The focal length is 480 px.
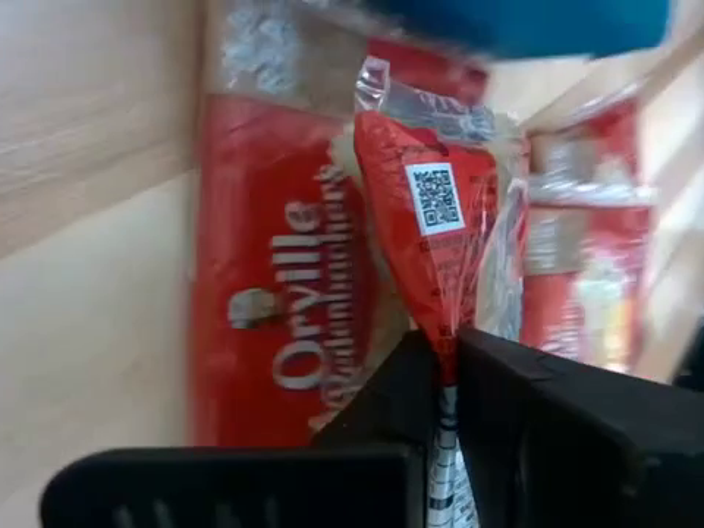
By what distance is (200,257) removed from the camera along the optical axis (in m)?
0.119

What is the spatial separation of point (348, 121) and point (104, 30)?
0.062 metres

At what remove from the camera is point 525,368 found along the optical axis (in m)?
0.068

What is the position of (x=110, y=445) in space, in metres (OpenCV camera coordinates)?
(-0.053, 0.040, 0.108)

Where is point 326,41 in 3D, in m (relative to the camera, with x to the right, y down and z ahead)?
(-0.007, -0.064, 0.138)

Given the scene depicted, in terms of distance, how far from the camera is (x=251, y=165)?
0.124 m

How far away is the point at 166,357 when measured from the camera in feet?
0.379

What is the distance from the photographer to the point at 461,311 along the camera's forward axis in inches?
3.93

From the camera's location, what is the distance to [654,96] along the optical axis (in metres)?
0.347

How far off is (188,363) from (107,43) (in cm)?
7.3

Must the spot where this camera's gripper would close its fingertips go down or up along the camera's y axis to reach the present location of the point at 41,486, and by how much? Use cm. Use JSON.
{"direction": "down", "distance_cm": 2.5}

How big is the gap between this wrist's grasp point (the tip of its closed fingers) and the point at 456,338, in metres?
0.016

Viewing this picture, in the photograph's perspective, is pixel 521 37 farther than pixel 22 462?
Yes

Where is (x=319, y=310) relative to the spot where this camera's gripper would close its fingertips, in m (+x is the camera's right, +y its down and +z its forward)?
(-0.029, -0.008, 0.022)

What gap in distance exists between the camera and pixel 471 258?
4.21 inches

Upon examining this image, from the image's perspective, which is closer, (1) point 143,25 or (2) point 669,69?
(1) point 143,25

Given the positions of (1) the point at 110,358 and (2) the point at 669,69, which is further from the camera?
(2) the point at 669,69

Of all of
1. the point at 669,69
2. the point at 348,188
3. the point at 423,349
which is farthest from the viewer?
the point at 669,69

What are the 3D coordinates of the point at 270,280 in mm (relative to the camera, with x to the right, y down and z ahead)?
(-21, 4, 125)

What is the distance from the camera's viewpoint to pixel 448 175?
10.9cm

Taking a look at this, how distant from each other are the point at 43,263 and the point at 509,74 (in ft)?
0.624

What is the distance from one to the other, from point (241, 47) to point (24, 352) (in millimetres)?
84

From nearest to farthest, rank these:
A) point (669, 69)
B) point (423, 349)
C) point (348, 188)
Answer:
point (423, 349), point (348, 188), point (669, 69)

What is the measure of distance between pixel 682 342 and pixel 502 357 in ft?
1.528

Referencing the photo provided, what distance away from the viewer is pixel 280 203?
0.418 feet

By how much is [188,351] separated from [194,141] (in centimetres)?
5.1

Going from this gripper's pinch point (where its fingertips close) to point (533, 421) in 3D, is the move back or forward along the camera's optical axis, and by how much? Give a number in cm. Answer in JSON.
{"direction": "back", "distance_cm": 5.0}
